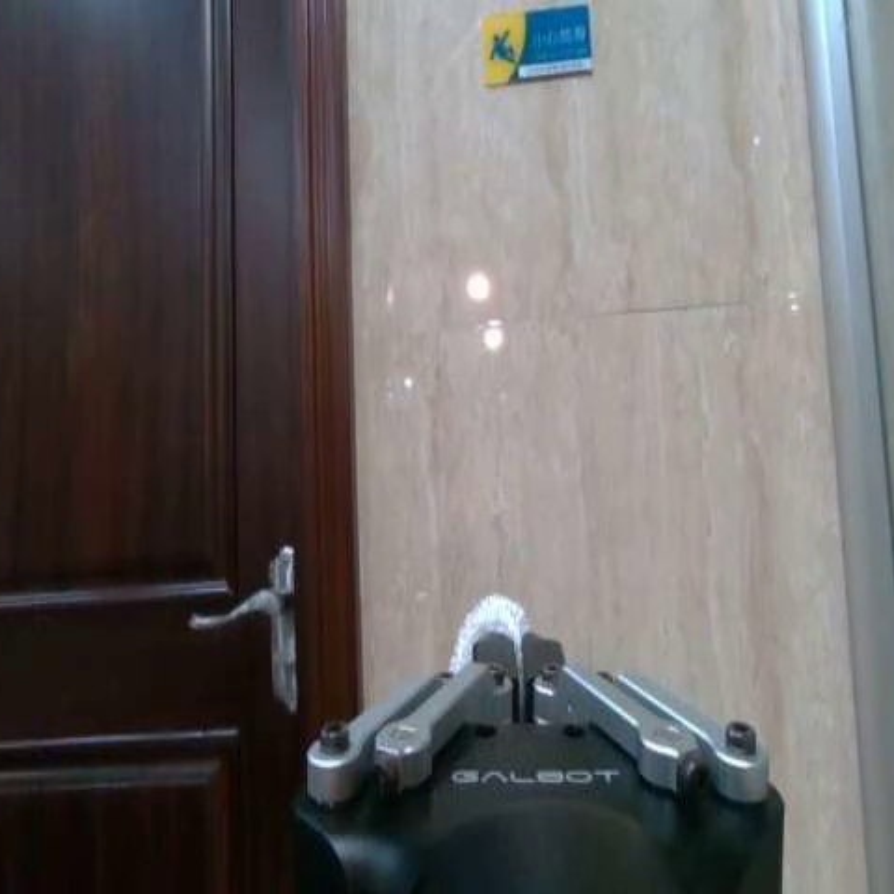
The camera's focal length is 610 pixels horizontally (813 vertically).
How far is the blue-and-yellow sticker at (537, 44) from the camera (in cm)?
70.9
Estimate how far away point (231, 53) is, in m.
0.845
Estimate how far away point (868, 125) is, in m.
0.655
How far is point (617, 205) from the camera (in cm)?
68.9
